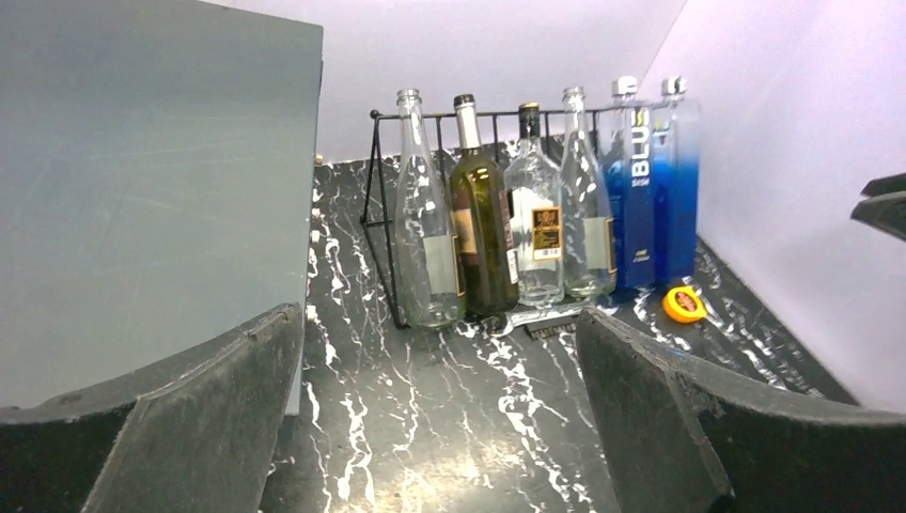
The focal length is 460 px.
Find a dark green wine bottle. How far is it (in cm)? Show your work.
Position in the image: (477, 181)
Edge pixels: (466, 94), (496, 313)
Span in the image = √((496 - 466)² + (313 - 94)²) = 221 px
True span ≈ 29.2 cm
Depth = focal length × true span / span in the image = 460 × 29.2 / 221 = 60.8 cm
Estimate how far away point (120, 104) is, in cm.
34.5
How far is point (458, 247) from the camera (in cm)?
61.2
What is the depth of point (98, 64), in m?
0.366
